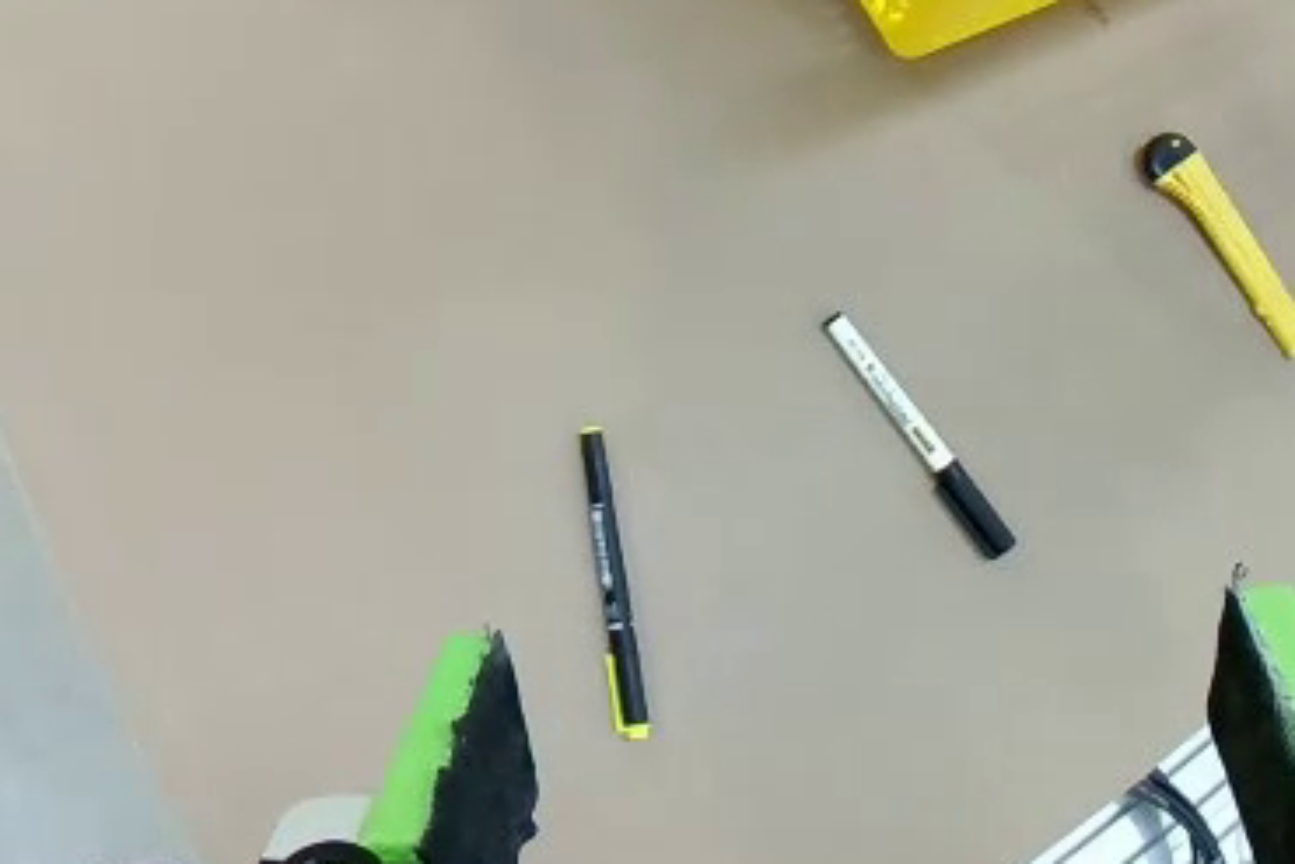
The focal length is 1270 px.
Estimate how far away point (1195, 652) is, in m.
0.590
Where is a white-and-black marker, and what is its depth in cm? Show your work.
Position in the image: (953, 480)
Edge pixels: (832, 316), (1004, 554)
Size in pixels = sqrt((1004 - 832)**2 + (554 - 316)**2) = 294 px
Physical size ~ 13.8 cm
Distance = focal length * physical size / size in pixels = 1270 * 13.8 / 294 = 59.6 cm
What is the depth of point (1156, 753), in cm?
56.9
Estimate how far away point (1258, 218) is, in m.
0.692
